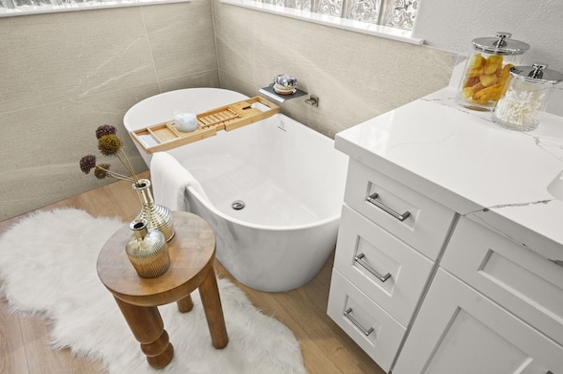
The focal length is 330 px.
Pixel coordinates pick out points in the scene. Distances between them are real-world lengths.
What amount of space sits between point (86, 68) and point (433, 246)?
2052mm

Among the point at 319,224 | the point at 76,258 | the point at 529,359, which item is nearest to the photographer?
the point at 529,359

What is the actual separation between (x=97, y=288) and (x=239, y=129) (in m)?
1.19

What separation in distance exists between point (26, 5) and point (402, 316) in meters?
2.29

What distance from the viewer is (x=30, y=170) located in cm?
199

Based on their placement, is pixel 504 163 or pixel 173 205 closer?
pixel 504 163

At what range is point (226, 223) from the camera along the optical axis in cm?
127

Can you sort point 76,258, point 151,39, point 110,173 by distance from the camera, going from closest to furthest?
point 110,173
point 76,258
point 151,39

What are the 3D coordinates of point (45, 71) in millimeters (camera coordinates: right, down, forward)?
(-1280, -628, 1805)

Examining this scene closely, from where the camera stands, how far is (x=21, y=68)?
5.70 ft

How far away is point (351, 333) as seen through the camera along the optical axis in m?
1.22

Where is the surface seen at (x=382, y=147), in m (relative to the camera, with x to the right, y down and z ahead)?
(0.25, -0.10, 0.82)

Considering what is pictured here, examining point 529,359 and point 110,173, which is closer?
point 529,359

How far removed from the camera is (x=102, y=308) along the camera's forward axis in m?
1.51

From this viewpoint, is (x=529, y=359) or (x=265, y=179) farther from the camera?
(x=265, y=179)

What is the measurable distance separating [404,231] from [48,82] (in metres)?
2.01

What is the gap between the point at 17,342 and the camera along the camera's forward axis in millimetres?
1401

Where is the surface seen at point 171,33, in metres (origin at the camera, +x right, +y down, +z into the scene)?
(-0.71, -0.99, 2.13)

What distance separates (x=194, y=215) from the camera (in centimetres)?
123

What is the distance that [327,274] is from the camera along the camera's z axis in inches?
66.2

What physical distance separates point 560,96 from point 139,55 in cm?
211

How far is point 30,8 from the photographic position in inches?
67.7

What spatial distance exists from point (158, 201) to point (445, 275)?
1371 millimetres
